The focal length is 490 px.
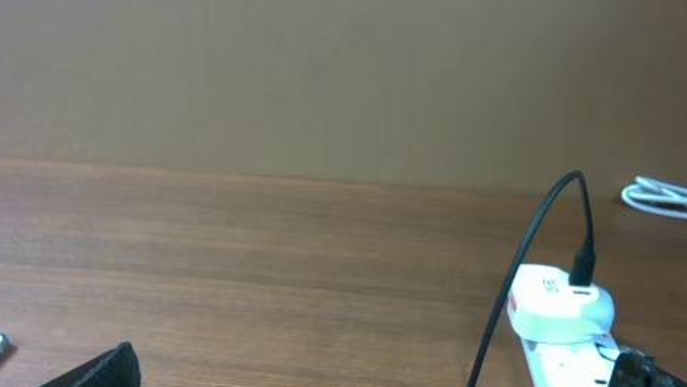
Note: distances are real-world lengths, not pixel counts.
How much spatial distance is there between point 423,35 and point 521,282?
325 mm

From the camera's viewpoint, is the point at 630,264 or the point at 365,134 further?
the point at 365,134

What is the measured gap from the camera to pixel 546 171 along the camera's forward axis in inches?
24.08

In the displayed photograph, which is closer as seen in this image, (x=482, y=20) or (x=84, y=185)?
(x=482, y=20)

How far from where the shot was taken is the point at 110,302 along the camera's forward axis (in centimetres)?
40.6

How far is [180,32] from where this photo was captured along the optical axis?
1.910 feet

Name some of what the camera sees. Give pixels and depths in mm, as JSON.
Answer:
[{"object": "socket", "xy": [573, 380], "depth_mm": 302}]

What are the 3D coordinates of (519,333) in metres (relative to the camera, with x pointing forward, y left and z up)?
(0.342, -0.128, -0.101)

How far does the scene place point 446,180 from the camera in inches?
24.81

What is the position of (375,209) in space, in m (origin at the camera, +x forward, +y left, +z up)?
(0.569, -0.039, -0.019)

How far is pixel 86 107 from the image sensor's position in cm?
63.5

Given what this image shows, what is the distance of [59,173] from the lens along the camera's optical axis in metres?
0.637

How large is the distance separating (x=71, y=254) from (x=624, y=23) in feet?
2.051

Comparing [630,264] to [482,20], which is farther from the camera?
[482,20]

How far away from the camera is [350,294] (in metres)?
0.421

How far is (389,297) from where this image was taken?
420 millimetres

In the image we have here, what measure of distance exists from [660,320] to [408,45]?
0.379 metres

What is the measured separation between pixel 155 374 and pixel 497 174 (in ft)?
1.500
